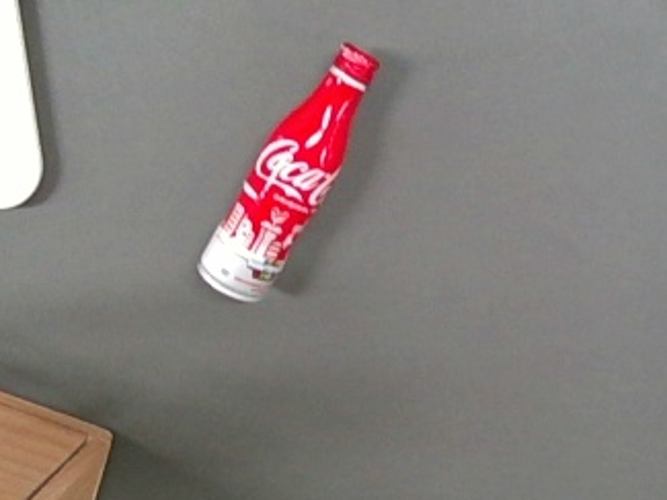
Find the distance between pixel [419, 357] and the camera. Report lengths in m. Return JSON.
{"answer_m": 0.592}
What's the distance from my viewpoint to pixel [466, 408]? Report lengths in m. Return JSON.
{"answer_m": 0.596}
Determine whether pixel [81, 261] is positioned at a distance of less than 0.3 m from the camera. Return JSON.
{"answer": false}
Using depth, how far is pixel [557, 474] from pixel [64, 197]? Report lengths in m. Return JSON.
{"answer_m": 0.427}
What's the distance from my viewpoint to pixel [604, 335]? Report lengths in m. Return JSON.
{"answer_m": 0.569}
